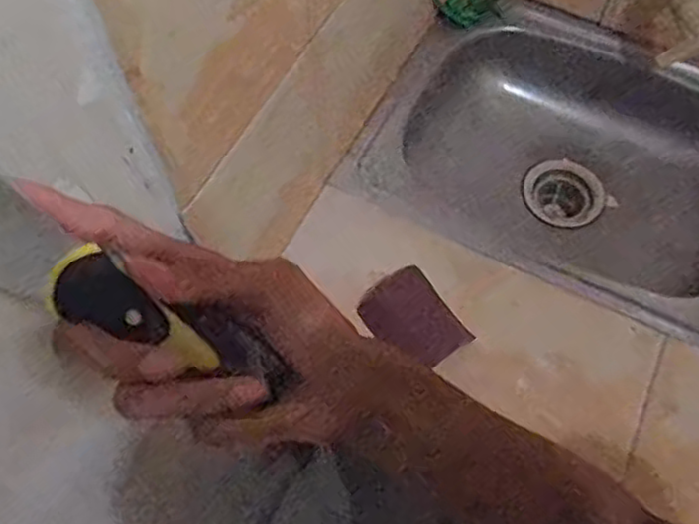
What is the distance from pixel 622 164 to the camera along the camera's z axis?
936mm

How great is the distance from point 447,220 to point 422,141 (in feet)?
0.477

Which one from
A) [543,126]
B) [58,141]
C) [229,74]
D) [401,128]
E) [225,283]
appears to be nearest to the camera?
[225,283]

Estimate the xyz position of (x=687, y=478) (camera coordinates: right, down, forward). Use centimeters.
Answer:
(30.7, 19.6, 65.4)

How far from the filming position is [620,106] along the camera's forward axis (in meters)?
0.935

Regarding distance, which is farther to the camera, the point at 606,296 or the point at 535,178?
the point at 535,178

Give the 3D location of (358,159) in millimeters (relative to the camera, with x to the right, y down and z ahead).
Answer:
(11, -121, 829)

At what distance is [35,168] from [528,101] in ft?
2.430

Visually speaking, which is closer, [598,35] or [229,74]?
[229,74]

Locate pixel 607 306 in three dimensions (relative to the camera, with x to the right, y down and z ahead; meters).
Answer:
(0.271, 0.046, 0.745)

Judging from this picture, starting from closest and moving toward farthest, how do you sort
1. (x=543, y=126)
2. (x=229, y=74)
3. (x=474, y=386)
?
(x=229, y=74) < (x=474, y=386) < (x=543, y=126)

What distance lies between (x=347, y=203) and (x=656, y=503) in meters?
0.422

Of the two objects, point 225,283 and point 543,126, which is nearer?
point 225,283

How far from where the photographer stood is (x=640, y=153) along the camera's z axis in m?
0.925

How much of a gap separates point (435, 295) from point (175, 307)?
1.583 ft

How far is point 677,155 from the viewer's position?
894 mm

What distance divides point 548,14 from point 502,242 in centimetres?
35.5

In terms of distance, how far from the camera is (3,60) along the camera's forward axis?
32.7 cm

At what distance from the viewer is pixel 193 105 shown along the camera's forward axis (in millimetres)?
477

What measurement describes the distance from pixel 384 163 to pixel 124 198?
41.5 centimetres

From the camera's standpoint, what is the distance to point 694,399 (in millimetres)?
687

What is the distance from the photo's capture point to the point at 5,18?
31.5 cm

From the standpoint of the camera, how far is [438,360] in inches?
28.65
